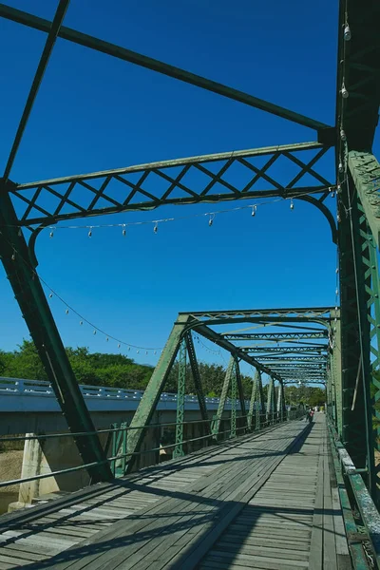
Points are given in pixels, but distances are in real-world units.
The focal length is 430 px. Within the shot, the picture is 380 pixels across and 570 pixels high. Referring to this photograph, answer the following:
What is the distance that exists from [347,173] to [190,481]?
22.2 feet

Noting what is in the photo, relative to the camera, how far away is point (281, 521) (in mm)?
5789

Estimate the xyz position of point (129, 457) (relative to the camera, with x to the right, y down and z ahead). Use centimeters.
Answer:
(-136, 389, 966)

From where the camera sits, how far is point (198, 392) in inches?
603

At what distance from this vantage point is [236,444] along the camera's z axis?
17156 millimetres

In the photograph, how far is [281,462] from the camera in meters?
12.4

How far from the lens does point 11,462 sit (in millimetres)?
35875

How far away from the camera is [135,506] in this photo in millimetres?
6441

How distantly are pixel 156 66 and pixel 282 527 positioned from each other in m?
5.99

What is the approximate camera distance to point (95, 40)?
199 inches

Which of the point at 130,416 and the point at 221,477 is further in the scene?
the point at 130,416

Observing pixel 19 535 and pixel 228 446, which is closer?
pixel 19 535

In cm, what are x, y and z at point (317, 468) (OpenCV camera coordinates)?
(327, 470, 1095)

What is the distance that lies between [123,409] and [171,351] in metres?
12.8

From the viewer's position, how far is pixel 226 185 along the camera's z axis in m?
6.83

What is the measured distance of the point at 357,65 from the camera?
163 inches

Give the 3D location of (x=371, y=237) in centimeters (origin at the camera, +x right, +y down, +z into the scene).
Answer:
(169, -44, 399)

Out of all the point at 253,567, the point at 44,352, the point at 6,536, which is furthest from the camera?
the point at 44,352

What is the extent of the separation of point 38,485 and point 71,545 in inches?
785

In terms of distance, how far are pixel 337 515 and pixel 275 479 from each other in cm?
349

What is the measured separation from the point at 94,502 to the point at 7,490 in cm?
2861

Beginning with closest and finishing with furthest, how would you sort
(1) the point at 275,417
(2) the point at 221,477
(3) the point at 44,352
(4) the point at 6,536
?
(4) the point at 6,536 → (3) the point at 44,352 → (2) the point at 221,477 → (1) the point at 275,417

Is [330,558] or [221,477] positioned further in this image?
[221,477]
